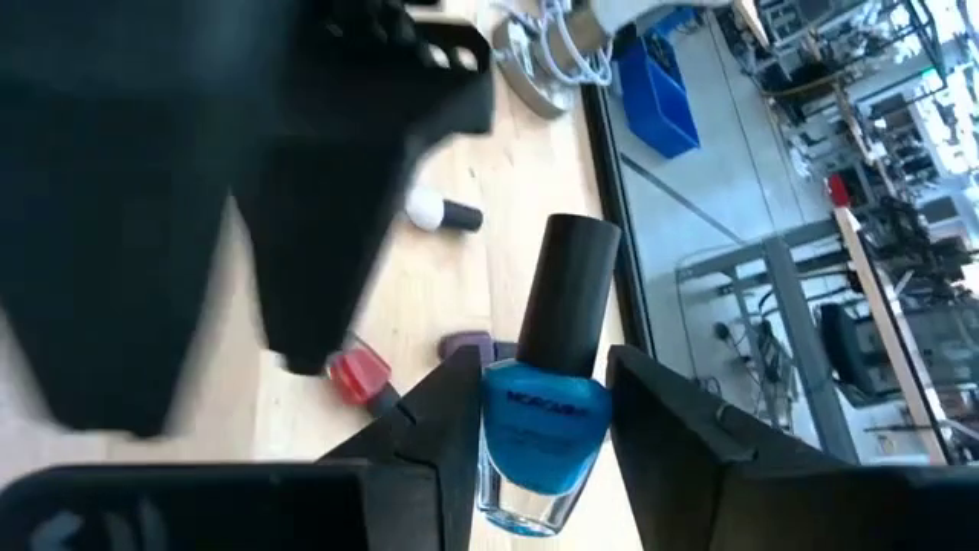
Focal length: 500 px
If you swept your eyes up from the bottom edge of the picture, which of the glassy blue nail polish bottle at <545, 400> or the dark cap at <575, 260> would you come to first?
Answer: the glassy blue nail polish bottle
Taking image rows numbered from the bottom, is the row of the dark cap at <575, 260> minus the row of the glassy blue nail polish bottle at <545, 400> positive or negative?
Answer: positive
